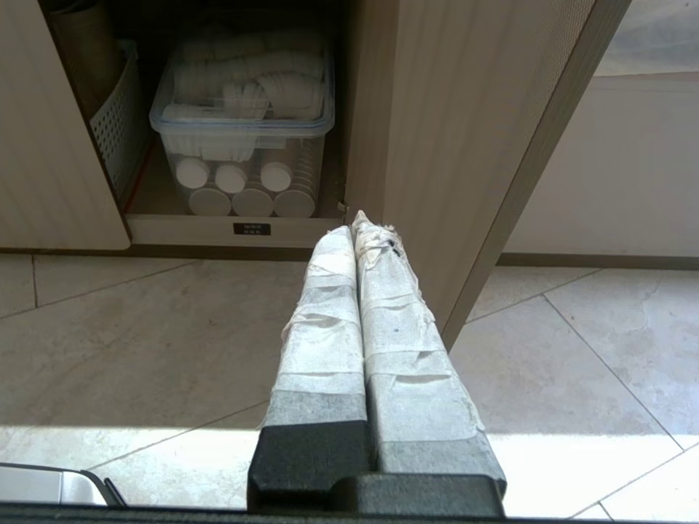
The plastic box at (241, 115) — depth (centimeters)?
83.2 centimeters
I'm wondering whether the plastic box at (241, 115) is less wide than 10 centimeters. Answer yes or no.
No
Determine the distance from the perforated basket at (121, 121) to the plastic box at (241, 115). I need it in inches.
10.0 inches
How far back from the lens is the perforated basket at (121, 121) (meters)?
0.902 meters
